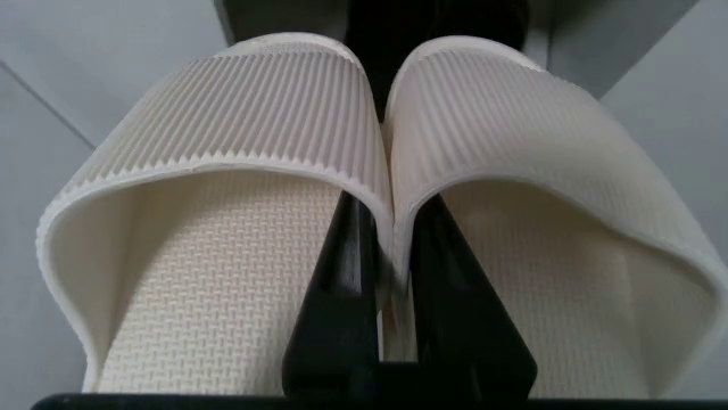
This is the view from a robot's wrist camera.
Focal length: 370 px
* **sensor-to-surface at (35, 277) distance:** 620 mm
